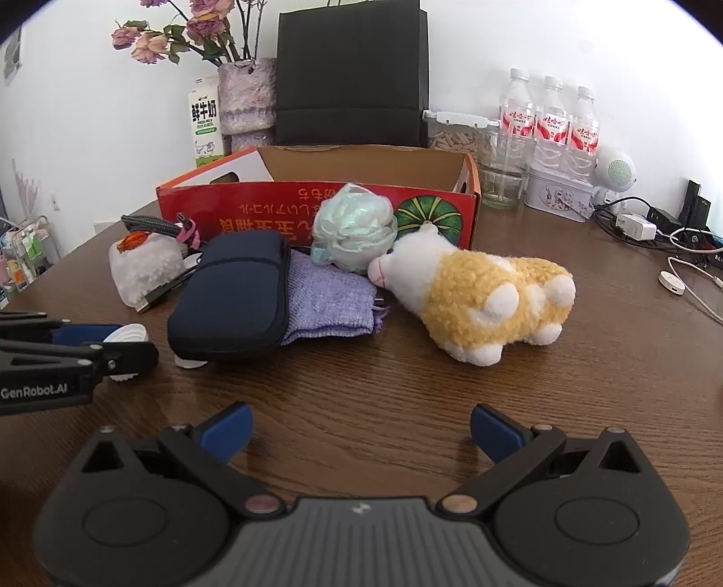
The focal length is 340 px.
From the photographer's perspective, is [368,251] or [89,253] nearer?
[368,251]

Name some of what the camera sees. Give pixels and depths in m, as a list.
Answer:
- yellow-and-white plush animal (478, 297): 0.159 m

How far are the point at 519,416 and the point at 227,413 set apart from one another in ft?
0.465

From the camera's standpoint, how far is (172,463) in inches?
2.80

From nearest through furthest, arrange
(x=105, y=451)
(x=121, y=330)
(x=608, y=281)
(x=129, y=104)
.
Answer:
(x=105, y=451) < (x=121, y=330) < (x=608, y=281) < (x=129, y=104)

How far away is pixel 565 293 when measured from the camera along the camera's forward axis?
0.560ft

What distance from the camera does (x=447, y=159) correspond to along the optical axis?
409 millimetres

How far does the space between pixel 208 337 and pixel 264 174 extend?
15.75 inches

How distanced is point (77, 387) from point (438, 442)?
16.8 centimetres

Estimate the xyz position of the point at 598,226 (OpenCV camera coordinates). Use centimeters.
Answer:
(36.3, -15.3, 40.9)

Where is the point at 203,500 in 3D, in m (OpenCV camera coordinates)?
(-0.031, 0.033, 0.053)

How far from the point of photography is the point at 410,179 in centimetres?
44.0

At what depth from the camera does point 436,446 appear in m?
0.150

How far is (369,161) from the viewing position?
1.435 ft

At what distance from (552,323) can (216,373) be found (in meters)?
0.205

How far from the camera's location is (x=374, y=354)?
0.200 meters

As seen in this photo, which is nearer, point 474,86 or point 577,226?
point 577,226

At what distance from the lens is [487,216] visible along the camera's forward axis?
0.396m
